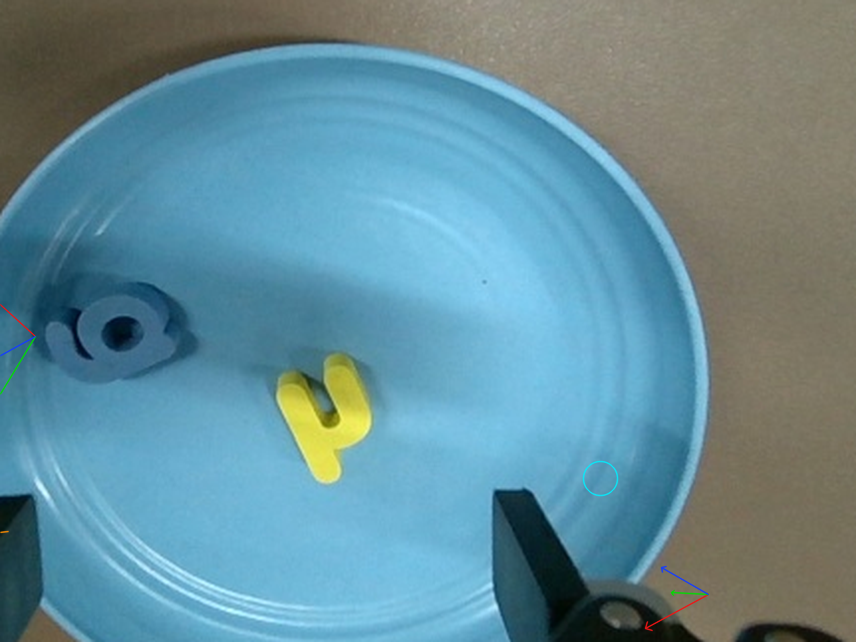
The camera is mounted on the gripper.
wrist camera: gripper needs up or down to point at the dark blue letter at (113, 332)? Up.
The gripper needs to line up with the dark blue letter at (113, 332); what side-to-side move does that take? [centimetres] Left by 4.5 cm.
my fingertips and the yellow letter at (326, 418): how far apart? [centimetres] Approximately 5.6 cm.
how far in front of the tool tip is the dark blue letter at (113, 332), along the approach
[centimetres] Approximately 5.1 cm.
